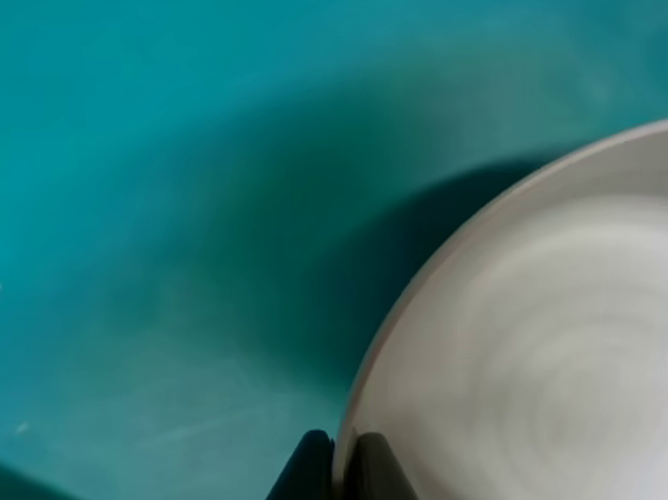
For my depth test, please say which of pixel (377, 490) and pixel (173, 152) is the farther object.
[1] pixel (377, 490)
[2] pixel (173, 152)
[2]
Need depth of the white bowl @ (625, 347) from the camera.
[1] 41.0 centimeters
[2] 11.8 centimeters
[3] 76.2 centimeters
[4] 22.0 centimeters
[2]
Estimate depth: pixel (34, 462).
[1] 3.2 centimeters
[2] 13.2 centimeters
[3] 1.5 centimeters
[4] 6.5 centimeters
[2]
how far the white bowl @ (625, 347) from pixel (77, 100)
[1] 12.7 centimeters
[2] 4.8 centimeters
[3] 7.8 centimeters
[1]
